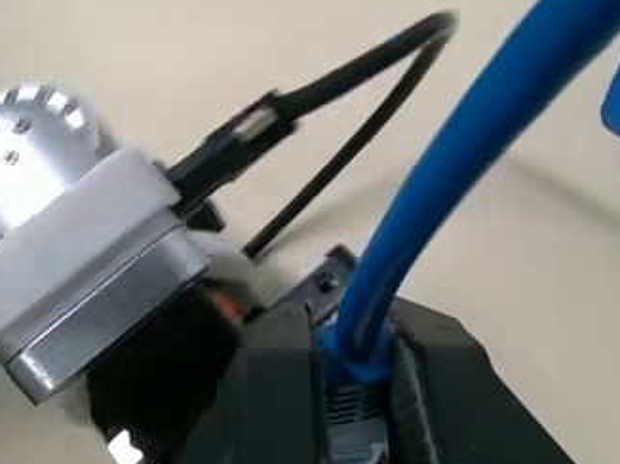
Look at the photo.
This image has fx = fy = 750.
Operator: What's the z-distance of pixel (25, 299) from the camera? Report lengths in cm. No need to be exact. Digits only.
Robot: 13
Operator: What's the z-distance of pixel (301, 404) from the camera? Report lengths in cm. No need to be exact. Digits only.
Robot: 7
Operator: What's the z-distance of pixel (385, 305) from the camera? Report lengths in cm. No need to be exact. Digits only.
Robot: 8
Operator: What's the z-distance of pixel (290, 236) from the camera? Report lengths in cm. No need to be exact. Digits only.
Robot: 28
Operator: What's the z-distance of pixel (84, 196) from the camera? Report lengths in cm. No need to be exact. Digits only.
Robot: 14
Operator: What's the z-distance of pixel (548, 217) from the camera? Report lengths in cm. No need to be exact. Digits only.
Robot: 25
